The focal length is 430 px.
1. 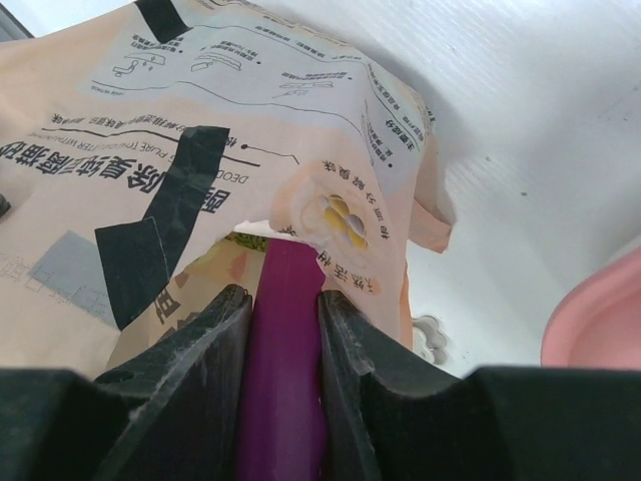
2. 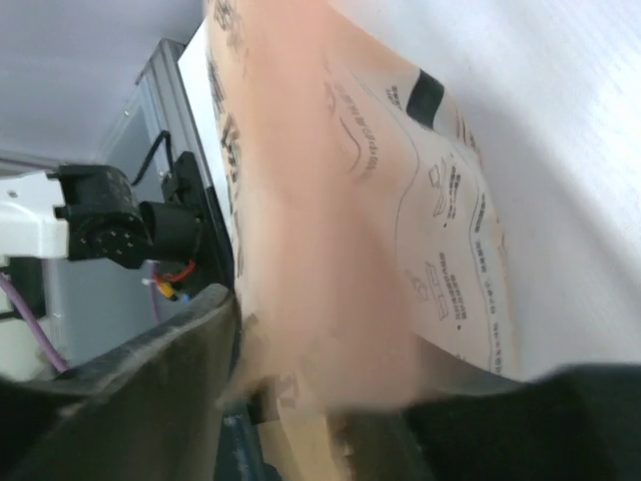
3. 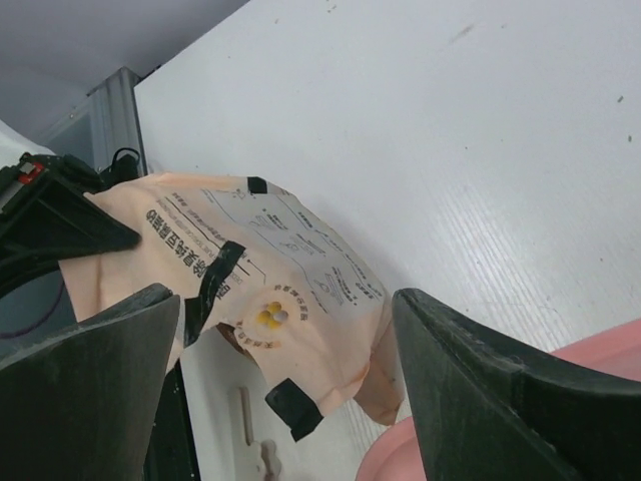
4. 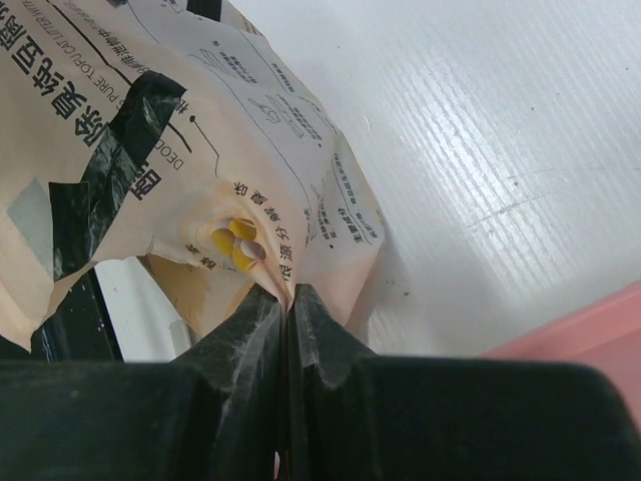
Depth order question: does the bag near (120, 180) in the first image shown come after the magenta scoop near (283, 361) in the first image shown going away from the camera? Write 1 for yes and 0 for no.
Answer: 1
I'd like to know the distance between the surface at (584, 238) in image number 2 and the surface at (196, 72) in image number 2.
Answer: The distance is about 45.2cm.
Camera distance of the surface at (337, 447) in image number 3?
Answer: It's about 37.9cm away.
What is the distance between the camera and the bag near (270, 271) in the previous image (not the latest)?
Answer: 27.9cm.
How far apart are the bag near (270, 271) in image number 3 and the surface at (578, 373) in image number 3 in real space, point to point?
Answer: The distance is about 21.4cm.
